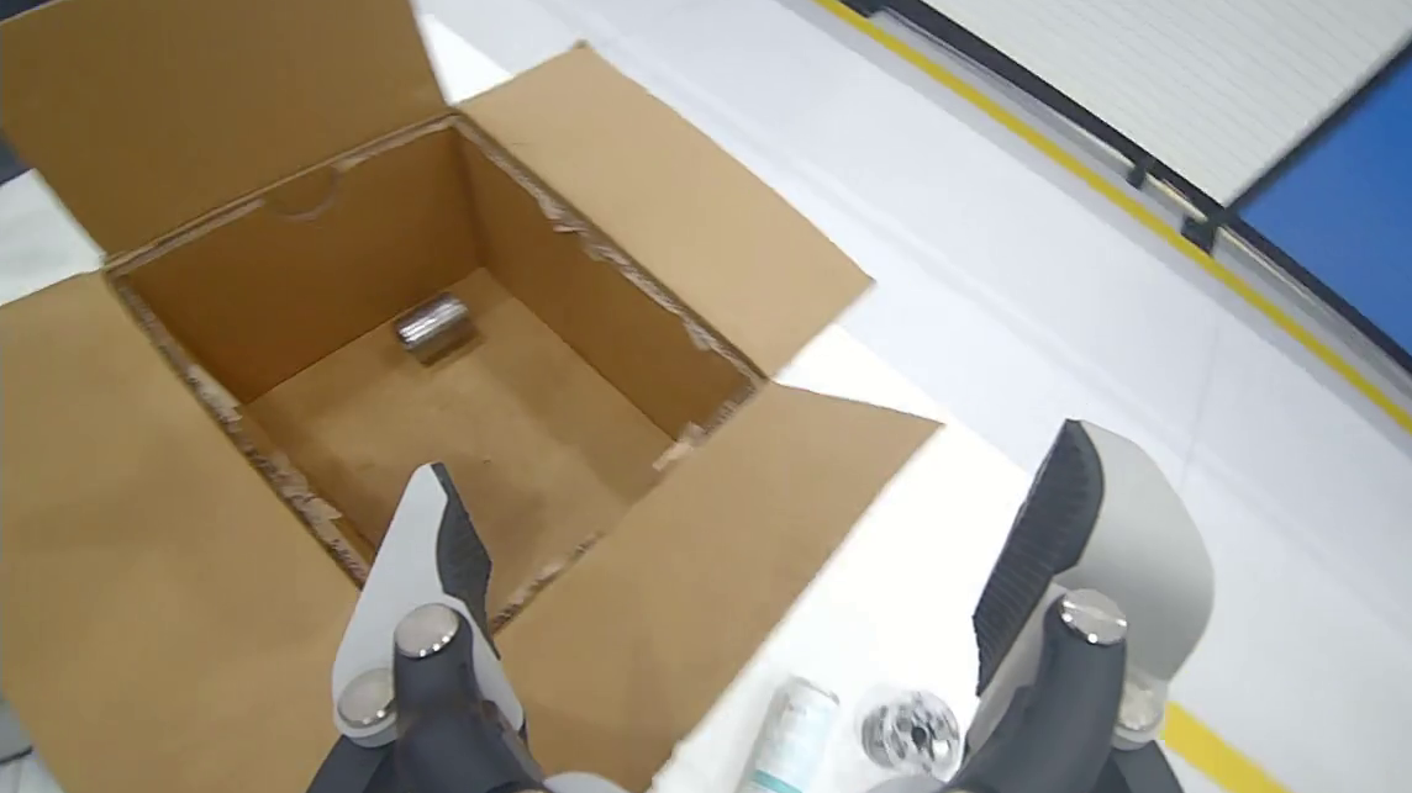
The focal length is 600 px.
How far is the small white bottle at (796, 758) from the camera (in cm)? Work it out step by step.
Real span ≈ 4.6 cm
Endpoints: (755, 742), (819, 768)
Span in the image = √((819 - 755)² + (768 - 742)²) = 69 px
Distance from the camera = focal length · real span / span in the image = 600 · 4.6 / 69 = 40.0 cm
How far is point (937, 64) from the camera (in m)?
2.14
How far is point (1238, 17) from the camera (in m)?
1.65
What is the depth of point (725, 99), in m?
1.71
